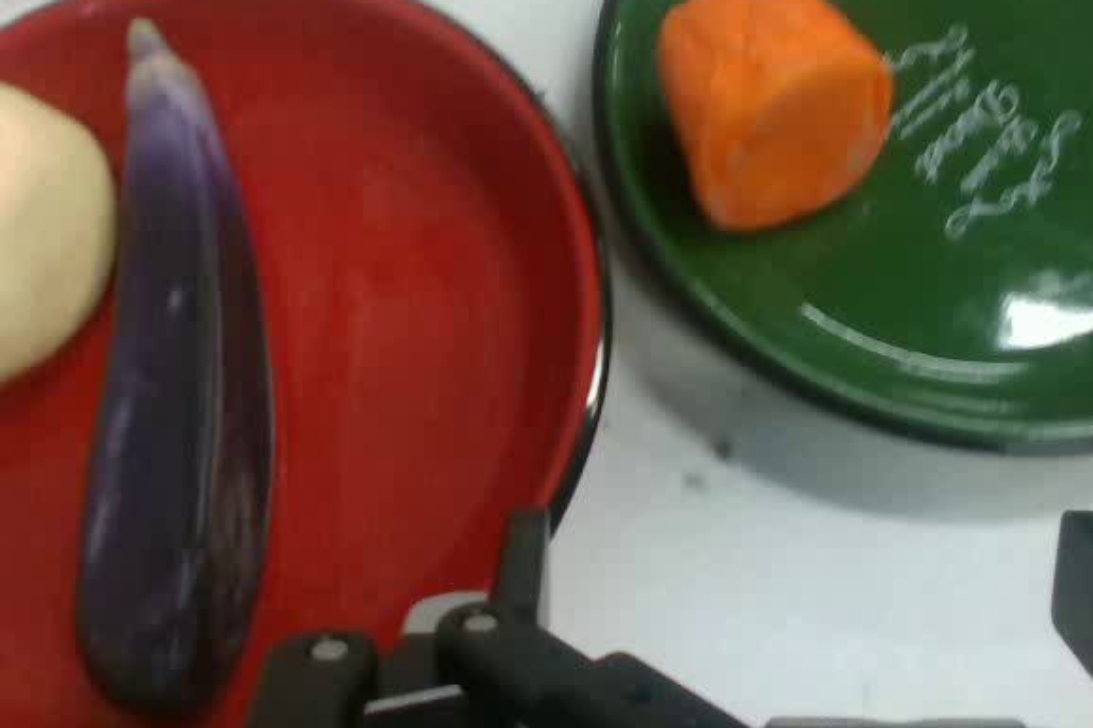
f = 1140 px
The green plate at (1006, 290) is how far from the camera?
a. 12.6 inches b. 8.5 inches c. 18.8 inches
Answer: a. 12.6 inches
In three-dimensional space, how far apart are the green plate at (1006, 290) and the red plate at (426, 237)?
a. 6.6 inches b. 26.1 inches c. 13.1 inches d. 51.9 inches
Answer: a. 6.6 inches
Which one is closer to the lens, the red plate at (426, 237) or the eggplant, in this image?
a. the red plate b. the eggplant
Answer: b. the eggplant
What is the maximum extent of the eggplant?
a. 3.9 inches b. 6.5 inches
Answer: b. 6.5 inches
